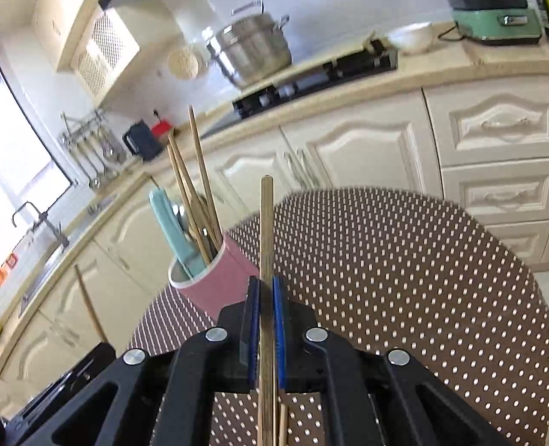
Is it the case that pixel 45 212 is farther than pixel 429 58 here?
Yes

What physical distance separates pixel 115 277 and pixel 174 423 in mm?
1239

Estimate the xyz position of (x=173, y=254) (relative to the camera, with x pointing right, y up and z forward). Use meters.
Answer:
(-0.526, -0.166, 1.308)

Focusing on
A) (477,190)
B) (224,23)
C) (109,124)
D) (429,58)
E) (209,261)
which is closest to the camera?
(209,261)

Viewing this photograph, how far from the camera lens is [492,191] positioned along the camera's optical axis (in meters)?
0.542

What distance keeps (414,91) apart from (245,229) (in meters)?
0.477

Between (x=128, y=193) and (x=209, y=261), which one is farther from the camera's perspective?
(x=128, y=193)

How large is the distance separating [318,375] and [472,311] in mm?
208

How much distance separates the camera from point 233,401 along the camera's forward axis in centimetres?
23.3

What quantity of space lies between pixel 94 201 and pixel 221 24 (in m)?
1.302

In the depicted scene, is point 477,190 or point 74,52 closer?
point 477,190

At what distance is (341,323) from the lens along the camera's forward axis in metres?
0.253

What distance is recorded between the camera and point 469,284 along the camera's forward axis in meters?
0.202

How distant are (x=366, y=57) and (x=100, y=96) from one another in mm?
1591

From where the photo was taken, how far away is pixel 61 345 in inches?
30.70

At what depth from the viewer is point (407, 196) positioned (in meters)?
0.335

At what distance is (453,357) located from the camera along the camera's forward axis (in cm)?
16.4

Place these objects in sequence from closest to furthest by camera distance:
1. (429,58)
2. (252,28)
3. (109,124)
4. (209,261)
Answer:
(209,261) → (429,58) → (252,28) → (109,124)

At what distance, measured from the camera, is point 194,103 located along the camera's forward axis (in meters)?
1.496

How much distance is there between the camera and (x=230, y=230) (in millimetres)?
504

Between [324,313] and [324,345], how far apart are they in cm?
21.1

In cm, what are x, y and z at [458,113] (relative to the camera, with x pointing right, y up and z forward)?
(42.5, 24.8, 46.0)

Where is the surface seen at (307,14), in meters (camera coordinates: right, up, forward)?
(0.151, 0.886, 0.868)
